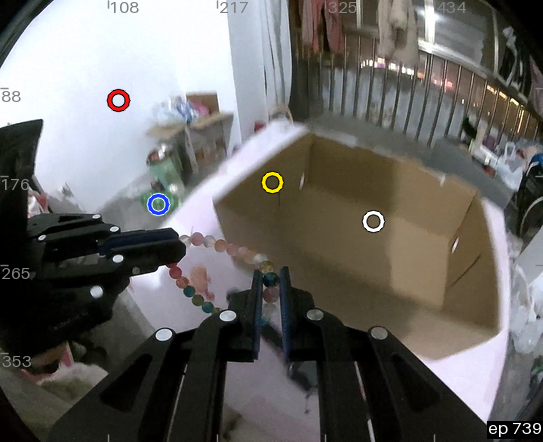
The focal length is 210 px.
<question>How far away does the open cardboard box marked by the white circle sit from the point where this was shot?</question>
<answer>324 millimeters</answer>
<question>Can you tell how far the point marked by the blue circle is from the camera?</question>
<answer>1090 millimeters</answer>
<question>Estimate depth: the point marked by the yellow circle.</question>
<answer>288 millimeters</answer>
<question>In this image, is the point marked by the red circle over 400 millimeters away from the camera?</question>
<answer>yes</answer>
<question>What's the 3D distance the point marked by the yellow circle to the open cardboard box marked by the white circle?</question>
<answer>184 millimeters</answer>
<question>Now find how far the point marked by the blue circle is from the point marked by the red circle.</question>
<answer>799 millimeters</answer>
